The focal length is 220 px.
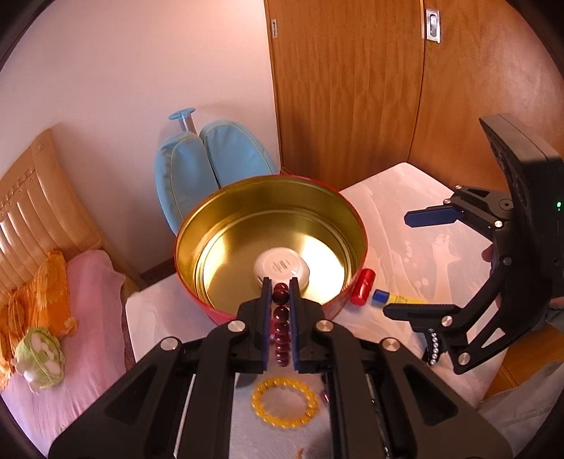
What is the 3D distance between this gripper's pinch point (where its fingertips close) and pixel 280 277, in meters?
0.17

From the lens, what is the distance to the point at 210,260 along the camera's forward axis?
1.178 feet

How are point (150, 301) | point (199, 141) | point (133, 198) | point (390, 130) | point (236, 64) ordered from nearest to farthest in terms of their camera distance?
point (150, 301) → point (390, 130) → point (199, 141) → point (236, 64) → point (133, 198)

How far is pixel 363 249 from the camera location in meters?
0.26

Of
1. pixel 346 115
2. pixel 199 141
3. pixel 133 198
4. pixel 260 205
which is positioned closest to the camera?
pixel 260 205

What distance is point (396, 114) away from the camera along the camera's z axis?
19.96 inches

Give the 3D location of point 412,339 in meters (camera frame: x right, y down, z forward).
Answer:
(0.186, 0.152, 0.235)

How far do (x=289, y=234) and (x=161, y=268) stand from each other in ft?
3.72

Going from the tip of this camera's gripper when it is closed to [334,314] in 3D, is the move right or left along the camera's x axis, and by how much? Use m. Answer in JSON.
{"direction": "right", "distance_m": 0.072}

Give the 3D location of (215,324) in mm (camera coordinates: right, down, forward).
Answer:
(-93, 134, 283)

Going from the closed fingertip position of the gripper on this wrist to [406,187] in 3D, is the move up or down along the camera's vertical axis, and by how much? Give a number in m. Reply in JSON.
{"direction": "up", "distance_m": 0.145}

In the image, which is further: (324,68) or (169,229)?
(169,229)

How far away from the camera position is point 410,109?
456 millimetres

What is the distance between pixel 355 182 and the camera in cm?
81.2

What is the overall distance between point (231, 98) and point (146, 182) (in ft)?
1.84

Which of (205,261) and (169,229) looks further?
(169,229)

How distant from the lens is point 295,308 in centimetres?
9.4

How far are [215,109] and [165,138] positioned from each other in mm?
261

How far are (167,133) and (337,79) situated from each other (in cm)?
73.6

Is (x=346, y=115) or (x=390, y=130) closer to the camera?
(x=390, y=130)

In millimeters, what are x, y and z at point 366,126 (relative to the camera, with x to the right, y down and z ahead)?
(292, -352, 626)

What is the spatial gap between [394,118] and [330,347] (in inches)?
26.49

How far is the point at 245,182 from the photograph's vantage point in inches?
14.90

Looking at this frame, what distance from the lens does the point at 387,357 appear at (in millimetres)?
59

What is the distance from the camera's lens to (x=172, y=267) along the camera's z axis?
4.006 feet

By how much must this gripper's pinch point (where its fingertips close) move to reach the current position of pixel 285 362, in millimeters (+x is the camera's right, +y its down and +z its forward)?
(4, 64, 11)

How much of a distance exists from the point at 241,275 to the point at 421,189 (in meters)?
0.47
